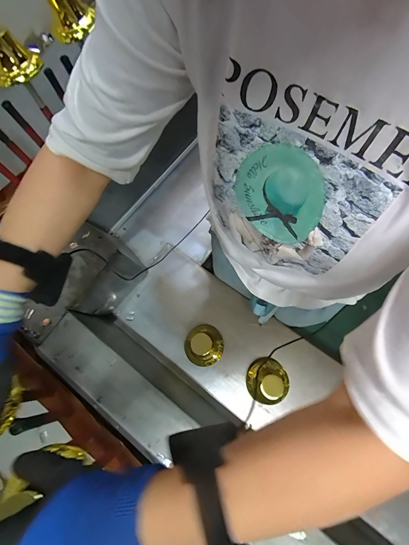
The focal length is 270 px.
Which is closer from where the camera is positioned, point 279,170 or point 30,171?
point 279,170

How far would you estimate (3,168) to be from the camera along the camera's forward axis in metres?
0.611

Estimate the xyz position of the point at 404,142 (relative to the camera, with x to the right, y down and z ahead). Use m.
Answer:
(0.132, -0.086, 0.176)

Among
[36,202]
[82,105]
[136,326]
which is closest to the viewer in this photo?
[82,105]

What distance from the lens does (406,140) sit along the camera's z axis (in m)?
0.174

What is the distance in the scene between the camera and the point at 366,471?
18.2 centimetres

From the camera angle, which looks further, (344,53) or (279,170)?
(279,170)

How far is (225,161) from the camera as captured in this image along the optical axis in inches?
10.14

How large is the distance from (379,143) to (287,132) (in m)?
0.069

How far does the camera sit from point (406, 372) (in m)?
0.169

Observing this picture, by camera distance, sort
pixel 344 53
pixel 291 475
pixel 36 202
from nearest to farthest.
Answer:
1. pixel 344 53
2. pixel 291 475
3. pixel 36 202

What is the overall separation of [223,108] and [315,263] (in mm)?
172

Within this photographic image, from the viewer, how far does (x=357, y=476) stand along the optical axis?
182mm

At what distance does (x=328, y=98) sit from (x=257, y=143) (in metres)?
0.061

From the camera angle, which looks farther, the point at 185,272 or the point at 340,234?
the point at 185,272

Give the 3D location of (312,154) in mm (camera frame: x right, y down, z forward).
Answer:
(89, -98, 221)

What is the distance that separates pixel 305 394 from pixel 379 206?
588mm

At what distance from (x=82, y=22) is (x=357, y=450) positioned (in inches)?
31.68

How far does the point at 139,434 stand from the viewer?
18.85 inches

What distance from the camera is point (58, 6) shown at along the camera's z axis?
0.511 m

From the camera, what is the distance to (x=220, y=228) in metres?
0.362

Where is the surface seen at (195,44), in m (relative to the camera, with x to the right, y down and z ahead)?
(-0.007, -0.180, 0.209)

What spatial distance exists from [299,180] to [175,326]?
576 mm
